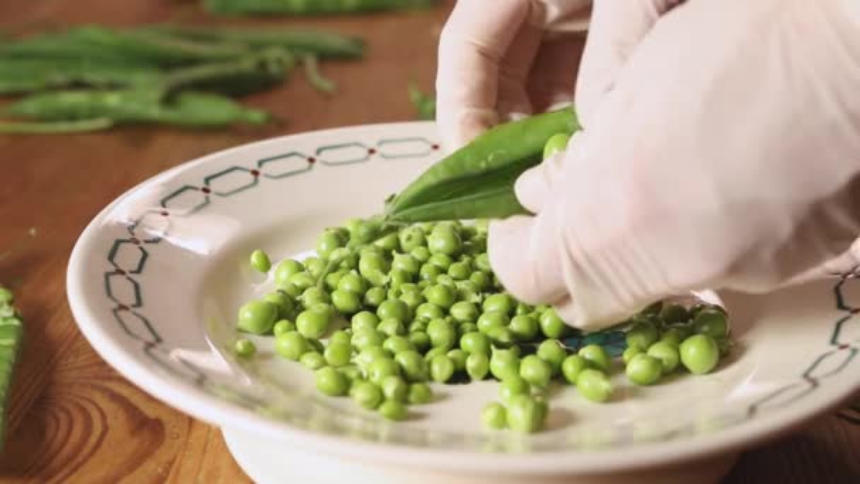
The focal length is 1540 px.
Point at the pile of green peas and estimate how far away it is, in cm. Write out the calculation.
Pixel: (430, 326)
Edges: (239, 309), (710, 368)
Apparent size = √((710 - 239)² + (368 - 309)²) = 475 px
Real size ≈ 14.3 cm
Distance = focal length · real size / apparent size = 1540 · 14.3 / 475 = 46.4 cm
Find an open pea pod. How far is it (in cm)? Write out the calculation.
Pixel: (481, 173)
Edges: (389, 220), (576, 118)
Apparent size = √((576 - 389)² + (220 - 118)²) = 213 px
Real size ≈ 6.6 cm
Distance = focal length · real size / apparent size = 1540 · 6.6 / 213 = 47.7 cm
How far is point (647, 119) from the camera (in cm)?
38.9
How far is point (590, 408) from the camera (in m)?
0.425
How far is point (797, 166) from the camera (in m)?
0.382
